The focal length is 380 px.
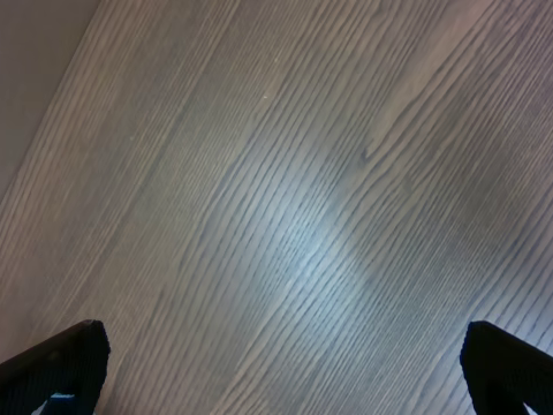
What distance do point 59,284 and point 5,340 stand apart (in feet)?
0.374

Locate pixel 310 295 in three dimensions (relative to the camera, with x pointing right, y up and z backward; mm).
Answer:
(36, -93, -396)

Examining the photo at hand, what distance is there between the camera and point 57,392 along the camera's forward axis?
0.256 ft

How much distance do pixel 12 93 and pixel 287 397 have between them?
1.502ft

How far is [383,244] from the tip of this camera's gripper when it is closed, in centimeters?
30.4

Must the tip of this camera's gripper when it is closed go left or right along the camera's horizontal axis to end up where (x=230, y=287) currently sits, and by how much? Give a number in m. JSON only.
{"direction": "left", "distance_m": 0.051}

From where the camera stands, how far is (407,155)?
14.73 inches

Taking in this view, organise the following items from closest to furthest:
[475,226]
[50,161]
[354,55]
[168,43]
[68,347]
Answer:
[68,347]
[475,226]
[354,55]
[168,43]
[50,161]

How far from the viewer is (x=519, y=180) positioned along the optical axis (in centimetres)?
35.1

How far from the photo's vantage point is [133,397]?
1.452 feet

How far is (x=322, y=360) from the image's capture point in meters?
0.392

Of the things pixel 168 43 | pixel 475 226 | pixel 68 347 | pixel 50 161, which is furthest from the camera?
pixel 50 161

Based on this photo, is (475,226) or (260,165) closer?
(475,226)

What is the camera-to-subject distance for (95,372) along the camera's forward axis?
9.1 centimetres

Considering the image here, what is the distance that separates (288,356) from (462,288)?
0.191 m

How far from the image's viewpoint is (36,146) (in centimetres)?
47.5

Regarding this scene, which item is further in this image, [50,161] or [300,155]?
[50,161]

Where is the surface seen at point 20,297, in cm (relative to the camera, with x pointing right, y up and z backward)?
(-33.0, -11.7, -48.0)

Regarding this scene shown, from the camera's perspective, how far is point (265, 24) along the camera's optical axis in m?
0.408

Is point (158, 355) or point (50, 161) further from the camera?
point (50, 161)

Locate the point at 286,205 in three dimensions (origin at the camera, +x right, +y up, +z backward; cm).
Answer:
(1.1, 0.2, -40.2)

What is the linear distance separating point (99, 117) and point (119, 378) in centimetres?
31.7

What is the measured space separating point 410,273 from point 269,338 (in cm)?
16.4

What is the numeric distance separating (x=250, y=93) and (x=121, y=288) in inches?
10.79

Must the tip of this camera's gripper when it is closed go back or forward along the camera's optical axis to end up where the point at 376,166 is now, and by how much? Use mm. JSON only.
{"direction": "forward", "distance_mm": 286}

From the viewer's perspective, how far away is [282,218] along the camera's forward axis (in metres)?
0.403

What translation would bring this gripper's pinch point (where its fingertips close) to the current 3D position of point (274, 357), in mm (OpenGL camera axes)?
(-2, -128, -309)
